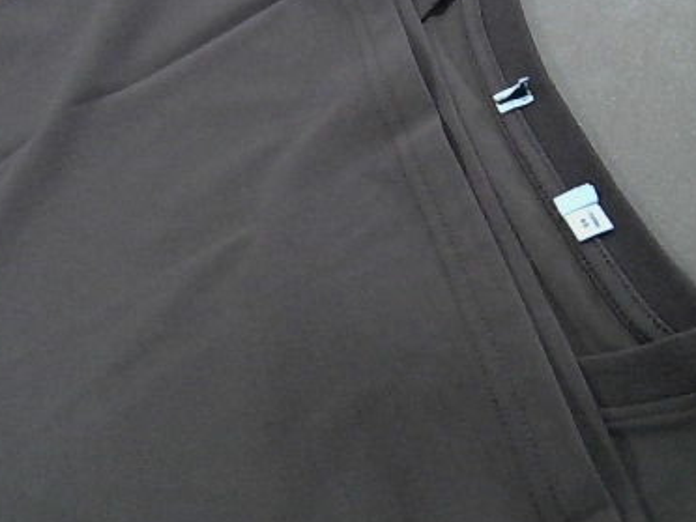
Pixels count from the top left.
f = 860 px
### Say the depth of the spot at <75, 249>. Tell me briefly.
Close to 38.1 cm.

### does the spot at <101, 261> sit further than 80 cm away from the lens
no

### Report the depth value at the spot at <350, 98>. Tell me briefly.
Looks like 34.7 cm.

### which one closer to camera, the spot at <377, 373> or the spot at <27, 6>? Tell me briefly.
The spot at <377, 373>, I think.

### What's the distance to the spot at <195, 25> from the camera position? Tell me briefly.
The camera is 40.4 cm from the spot at <195, 25>.

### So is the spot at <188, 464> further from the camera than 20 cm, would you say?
yes

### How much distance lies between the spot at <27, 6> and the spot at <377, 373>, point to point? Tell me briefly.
About 30.8 cm, straight-line.

